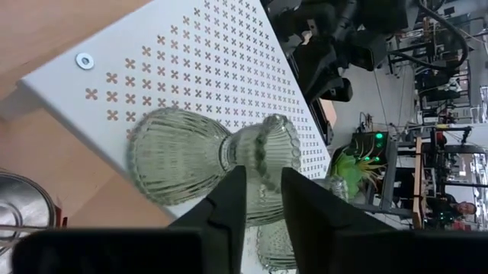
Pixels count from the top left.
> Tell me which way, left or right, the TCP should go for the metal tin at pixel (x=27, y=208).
Should be left.
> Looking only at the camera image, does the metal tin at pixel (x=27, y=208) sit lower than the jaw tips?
Yes.
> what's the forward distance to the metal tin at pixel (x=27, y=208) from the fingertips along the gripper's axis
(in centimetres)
The metal tin at pixel (x=27, y=208) is 4.4 cm ahead.
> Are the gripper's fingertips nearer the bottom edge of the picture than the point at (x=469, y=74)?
Yes.
